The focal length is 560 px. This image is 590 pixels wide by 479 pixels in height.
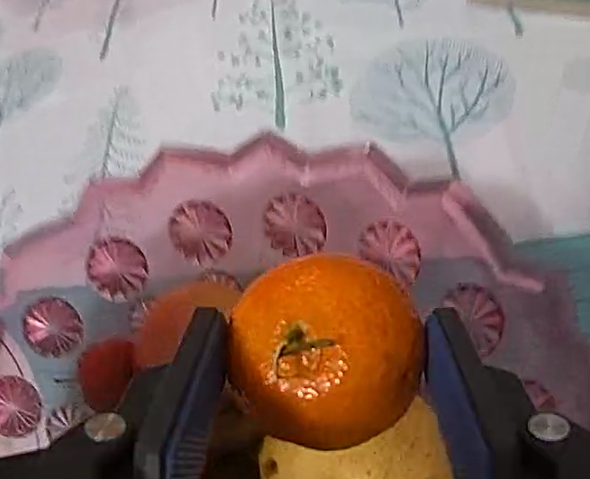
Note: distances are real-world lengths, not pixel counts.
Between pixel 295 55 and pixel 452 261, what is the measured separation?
200 millimetres

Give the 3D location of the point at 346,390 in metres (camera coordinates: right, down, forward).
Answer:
(0.010, 0.030, 0.105)

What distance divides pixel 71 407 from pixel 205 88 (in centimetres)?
21.5

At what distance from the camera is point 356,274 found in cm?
11.5

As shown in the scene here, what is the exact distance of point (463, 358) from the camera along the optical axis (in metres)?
0.099

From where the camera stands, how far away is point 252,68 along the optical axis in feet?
1.143

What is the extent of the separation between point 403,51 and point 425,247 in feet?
0.557

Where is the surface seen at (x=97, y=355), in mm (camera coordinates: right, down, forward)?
(-84, 51, 223)

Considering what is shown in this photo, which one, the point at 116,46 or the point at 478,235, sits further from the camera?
the point at 116,46

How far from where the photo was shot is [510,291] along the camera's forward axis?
189 millimetres

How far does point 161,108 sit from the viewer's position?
348 mm

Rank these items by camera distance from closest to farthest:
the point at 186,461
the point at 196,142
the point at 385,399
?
1. the point at 186,461
2. the point at 385,399
3. the point at 196,142

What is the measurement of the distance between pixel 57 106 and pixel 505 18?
0.325m

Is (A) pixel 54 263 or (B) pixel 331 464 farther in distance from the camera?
(A) pixel 54 263

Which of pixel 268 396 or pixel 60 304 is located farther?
pixel 60 304

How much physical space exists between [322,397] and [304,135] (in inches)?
9.01

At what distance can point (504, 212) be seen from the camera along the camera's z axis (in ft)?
0.878

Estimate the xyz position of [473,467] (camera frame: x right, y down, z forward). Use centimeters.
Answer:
(2.8, 3.7, 8.0)

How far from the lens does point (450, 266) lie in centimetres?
20.7

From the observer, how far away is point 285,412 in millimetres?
108

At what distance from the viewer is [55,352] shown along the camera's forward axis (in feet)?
0.781

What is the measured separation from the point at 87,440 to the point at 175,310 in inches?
5.29

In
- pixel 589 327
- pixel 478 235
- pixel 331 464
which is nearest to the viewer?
pixel 331 464
